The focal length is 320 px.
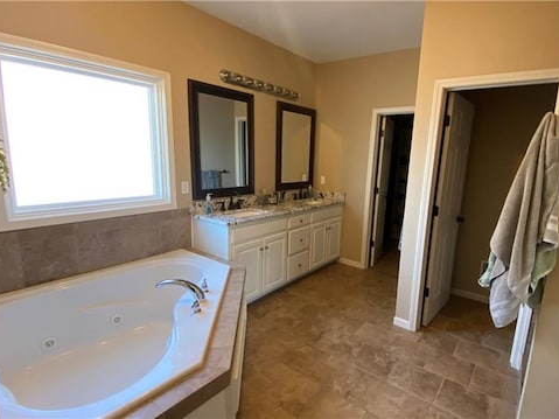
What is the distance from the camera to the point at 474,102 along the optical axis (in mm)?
2861

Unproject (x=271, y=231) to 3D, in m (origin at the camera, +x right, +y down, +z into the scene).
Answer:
(-0.06, 0.22, 3.17)

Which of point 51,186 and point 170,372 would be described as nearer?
point 170,372

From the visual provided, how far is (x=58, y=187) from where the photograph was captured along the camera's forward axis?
7.75 ft

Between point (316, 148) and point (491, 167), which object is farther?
point (316, 148)

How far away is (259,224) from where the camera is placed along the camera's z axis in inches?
119

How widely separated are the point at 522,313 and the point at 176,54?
330cm

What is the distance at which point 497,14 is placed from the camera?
1.89 metres

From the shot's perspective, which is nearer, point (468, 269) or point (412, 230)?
point (412, 230)

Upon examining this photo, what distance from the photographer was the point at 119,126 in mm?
2629

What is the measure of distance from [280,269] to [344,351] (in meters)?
1.20

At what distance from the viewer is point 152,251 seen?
2.76 metres

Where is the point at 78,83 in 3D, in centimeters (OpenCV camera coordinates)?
(-139, -88, 237)

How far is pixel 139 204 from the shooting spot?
8.74ft

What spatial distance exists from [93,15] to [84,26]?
10 centimetres

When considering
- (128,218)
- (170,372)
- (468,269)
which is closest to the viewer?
(170,372)

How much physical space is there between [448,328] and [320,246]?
1.68 m

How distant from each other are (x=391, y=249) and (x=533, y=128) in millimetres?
2713

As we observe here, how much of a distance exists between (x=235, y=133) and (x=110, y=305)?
1882 mm

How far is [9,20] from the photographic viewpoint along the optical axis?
1987 mm

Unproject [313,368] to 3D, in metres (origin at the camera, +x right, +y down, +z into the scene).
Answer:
(0.24, 1.10, 2.18)

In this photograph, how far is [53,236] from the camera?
2275mm

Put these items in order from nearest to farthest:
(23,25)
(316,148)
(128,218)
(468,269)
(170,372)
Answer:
(170,372) → (23,25) → (128,218) → (468,269) → (316,148)
